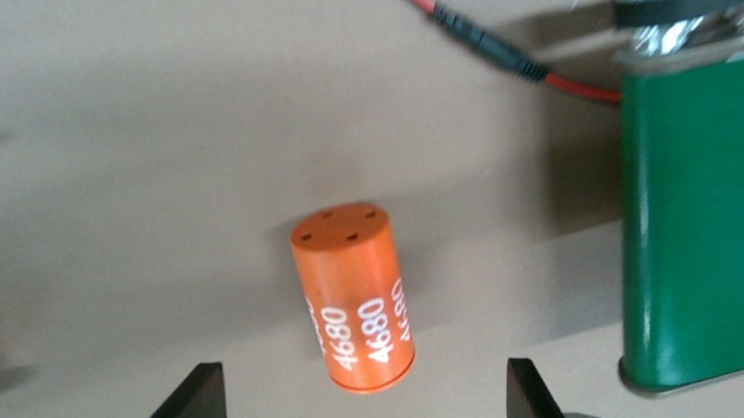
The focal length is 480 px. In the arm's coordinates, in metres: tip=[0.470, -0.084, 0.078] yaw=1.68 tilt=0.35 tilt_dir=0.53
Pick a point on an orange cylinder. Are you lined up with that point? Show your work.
Orange cylinder: at (343, 245)
Going straight down, the gripper lands at: (358, 294)
Error right in the image: about -0.005 m
Error up in the image: about 0.023 m
Image right, in the arm's axes = (cos(yaw), sin(yaw)) = (cos(1.68), sin(1.68)) = (-0.109, 0.994)
Image up, in the arm's axes = (-sin(yaw), cos(yaw)) = (-0.994, -0.109)
Move = error right * image right + error up * image up = -0.005 * (-0.109, 0.994) + 0.023 * (-0.994, -0.109) = (-0.022, -0.007) m
New position = tip + move = (0.470, -0.084) + (-0.022, -0.007) = (0.448, -0.091) m
Length of the move = sqrt((-0.022)^2 + (-0.007)^2) = 0.023 m
Lined up (within 0.02 m)? 0.023 >= 0.02, so no
